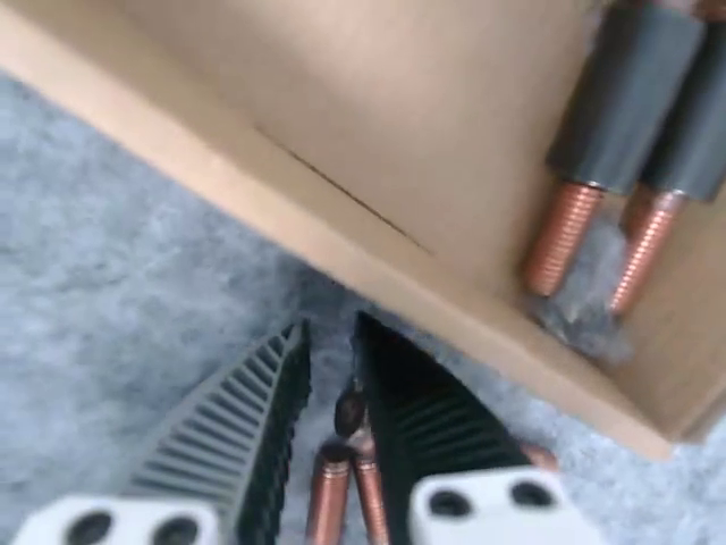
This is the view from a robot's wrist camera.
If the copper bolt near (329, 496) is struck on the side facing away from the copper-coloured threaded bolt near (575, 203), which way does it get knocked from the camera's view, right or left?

right

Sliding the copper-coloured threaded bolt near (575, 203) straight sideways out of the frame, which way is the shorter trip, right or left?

right

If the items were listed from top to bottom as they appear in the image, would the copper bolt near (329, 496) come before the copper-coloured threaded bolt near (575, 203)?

no

